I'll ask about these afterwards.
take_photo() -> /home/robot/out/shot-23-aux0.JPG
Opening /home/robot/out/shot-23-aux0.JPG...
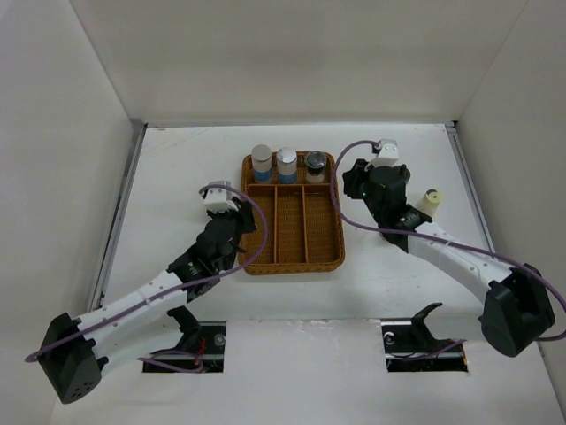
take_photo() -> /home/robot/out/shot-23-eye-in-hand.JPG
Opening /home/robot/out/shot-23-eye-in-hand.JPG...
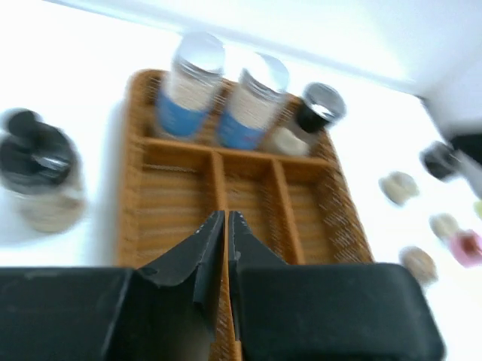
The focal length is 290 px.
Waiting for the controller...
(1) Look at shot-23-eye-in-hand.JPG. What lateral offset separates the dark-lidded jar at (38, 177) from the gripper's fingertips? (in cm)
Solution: Approximately 14.7 centimeters to the left.
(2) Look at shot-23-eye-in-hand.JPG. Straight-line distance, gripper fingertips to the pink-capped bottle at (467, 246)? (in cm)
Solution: About 39.4 centimeters from the pink-capped bottle at (467, 246).
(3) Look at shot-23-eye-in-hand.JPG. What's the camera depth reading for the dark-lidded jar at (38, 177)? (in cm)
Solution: Looks like 22.3 centimeters.
